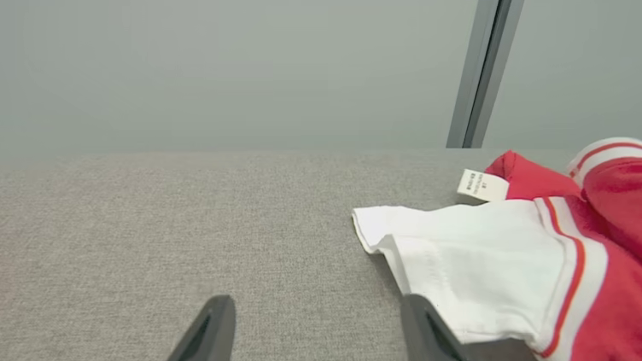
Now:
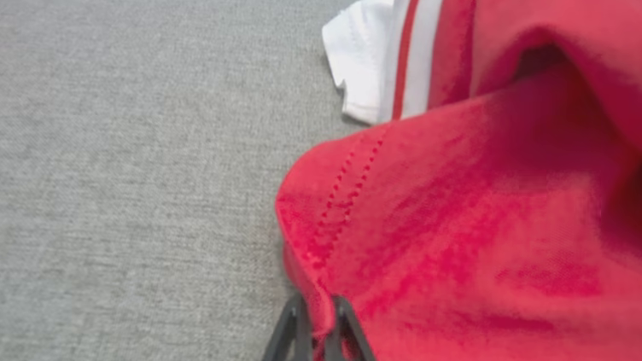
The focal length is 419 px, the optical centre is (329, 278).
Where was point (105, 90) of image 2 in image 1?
[108, 315]
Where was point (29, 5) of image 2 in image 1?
[47, 236]
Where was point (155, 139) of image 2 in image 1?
[147, 356]
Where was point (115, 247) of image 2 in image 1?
out of view
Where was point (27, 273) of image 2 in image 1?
out of view
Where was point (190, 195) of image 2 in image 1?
out of view
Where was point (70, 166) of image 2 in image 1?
out of view
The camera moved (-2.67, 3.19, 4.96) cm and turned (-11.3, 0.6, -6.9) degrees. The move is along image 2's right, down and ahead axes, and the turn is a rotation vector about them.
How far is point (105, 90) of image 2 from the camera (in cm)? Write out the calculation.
In image 1: (108, 315)
Lens distortion: small
Corrected for the turn = (108, 315) rotated by (11.3, -0.6, 6.9) degrees = (103, 205)
Parallax in y = 205 - 90 = 115 px
Pixels from centre = 205 - 278 = -73 px
Depth = (focal length · move down - pixels from centre · move ahead) / parallax = (419 · 3.19 - (-73) · 4.96) / 115 = (1336.61 - (-362.08)) / 115 = 1698.69 / 115 = 14.8 cm
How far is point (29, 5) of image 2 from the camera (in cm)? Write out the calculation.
In image 1: (47, 236)
Lens distortion: too large to triangulate
Depth by eye ≈ 18.2 cm
